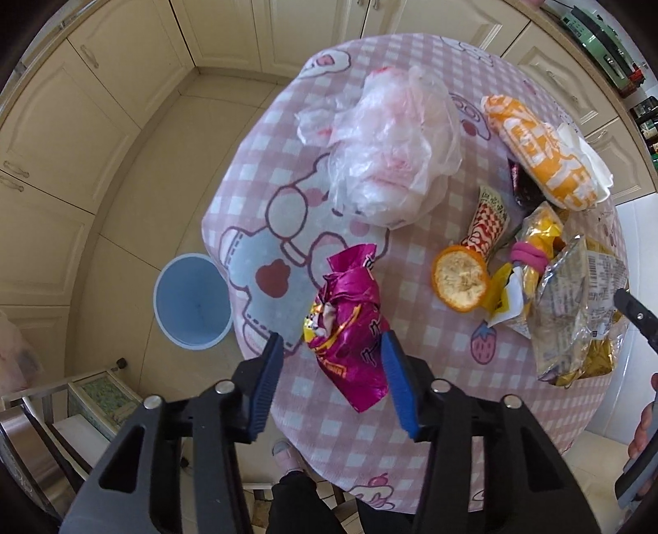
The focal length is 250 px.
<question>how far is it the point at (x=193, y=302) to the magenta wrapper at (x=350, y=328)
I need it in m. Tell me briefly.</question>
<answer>About 0.78 meters, straight-line.</answer>
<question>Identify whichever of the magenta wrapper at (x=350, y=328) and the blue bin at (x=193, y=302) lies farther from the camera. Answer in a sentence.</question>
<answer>The blue bin is the more distant one.</answer>
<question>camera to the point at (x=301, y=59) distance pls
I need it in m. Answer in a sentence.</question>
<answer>That's 0.71 meters.</answer>
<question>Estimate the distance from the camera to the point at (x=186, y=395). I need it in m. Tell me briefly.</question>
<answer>Depth: 0.77 meters.</answer>
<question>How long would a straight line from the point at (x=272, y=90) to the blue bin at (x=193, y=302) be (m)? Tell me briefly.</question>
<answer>Around 0.95 meters.</answer>
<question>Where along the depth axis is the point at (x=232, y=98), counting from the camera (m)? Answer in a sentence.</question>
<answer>It's about 0.88 meters away.</answer>
